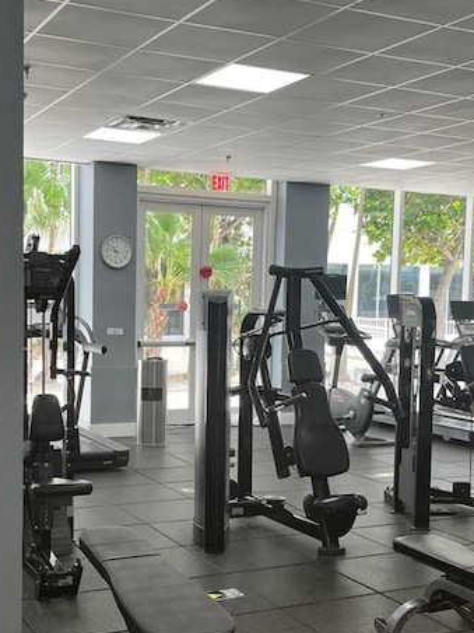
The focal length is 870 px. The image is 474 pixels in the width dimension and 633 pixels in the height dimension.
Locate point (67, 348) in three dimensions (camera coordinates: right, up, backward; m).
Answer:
(-1.04, -0.19, -5.31)

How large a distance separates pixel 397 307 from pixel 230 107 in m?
1.91

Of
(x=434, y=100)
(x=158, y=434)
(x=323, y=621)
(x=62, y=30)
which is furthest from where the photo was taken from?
(x=158, y=434)

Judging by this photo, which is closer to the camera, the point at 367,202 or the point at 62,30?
the point at 62,30

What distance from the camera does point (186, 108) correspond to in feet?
21.2

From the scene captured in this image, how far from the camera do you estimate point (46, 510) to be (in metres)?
4.17

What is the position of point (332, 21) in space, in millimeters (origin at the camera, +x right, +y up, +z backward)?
(471, 1464, -4458)

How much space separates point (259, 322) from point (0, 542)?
4098 millimetres

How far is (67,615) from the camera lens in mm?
3762

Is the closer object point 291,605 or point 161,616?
point 161,616

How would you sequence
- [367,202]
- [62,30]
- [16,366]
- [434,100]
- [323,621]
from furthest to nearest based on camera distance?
[367,202] → [434,100] → [62,30] → [323,621] → [16,366]

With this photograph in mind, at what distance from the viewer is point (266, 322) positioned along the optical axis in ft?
16.4

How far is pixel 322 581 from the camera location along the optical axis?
14.3 ft

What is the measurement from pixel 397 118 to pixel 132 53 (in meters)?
2.35

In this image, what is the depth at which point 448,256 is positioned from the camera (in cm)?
1133

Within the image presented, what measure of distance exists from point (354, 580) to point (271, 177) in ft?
19.6

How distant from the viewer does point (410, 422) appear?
5.54 metres

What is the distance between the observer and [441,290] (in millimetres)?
11313

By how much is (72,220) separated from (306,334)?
279 cm

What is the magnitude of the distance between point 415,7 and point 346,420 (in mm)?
4714

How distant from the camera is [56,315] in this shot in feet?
15.5

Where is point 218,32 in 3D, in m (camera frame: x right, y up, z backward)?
(-0.10, 1.48, -4.66)
